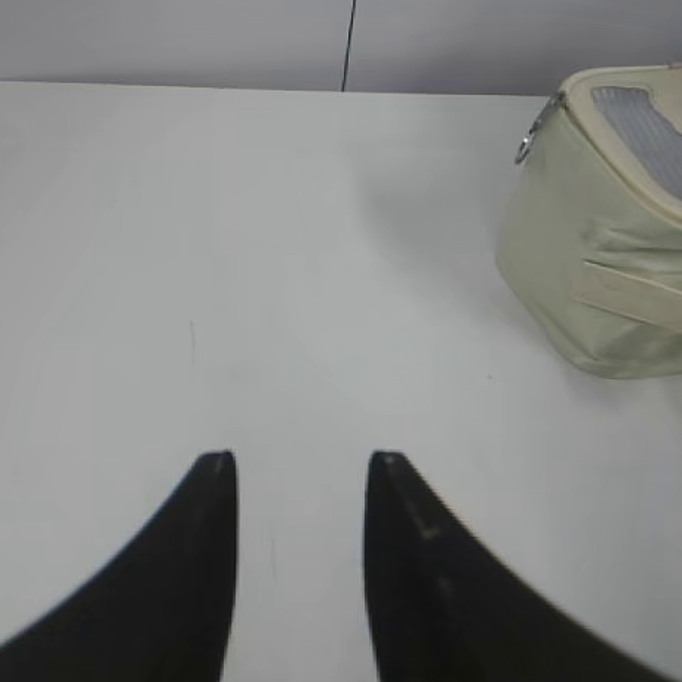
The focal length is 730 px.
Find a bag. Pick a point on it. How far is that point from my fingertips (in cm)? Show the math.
Where the fingertips would meet: pixel (301, 517), depth ~ 12.0 cm
Bag: pixel (618, 254), depth ~ 41.3 cm
Forward = object depth - fingertip depth = 41.3 - 12.0 = 29.3 cm
Right of the fingertips ~ 18.5 cm
Down from the fingertips ~ -6.2 cm
Distance = sqrt(forward**2 + right**2 + down**2) = sqrt(29.3**2 + 18.5**2 + (-6.2)**2) = 35.2 cm
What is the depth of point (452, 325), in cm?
49.2
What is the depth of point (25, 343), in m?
0.462
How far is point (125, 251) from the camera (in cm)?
53.0
